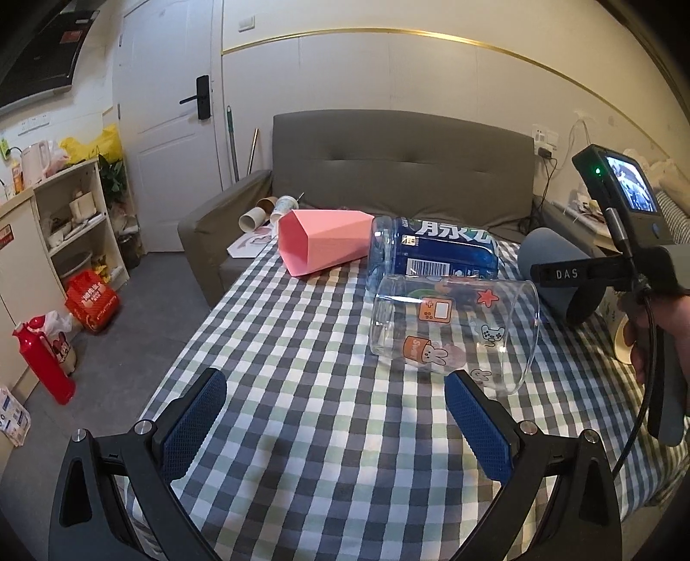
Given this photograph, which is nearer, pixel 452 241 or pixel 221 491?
pixel 221 491

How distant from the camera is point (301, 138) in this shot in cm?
98.1

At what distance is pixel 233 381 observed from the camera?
0.535ft

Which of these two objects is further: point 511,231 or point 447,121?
point 511,231

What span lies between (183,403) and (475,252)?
0.213m

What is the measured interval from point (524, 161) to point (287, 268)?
117.3 centimetres

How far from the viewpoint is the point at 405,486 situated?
105 millimetres

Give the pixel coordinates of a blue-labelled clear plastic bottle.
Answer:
[431,254]

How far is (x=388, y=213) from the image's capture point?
1.047 m

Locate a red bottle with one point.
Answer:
(42, 362)

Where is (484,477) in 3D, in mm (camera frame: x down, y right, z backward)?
(98, 80, -102)

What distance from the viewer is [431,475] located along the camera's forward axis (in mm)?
109

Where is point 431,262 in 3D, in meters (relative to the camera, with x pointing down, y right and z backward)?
(-0.026, 0.075, -0.196)

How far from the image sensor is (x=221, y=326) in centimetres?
20.9

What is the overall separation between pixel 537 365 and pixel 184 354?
0.278 m

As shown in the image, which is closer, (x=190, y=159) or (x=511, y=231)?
(x=511, y=231)

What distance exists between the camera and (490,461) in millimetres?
62

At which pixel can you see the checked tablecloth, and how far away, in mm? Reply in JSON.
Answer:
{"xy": [301, 388], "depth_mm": 161}

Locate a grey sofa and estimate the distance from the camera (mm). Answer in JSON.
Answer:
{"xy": [388, 168], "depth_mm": 973}

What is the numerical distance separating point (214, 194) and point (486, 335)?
150.0 centimetres

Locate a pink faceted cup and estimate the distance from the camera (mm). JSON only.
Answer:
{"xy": [323, 246], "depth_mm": 239}

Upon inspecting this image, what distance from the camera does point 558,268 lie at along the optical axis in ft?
0.487
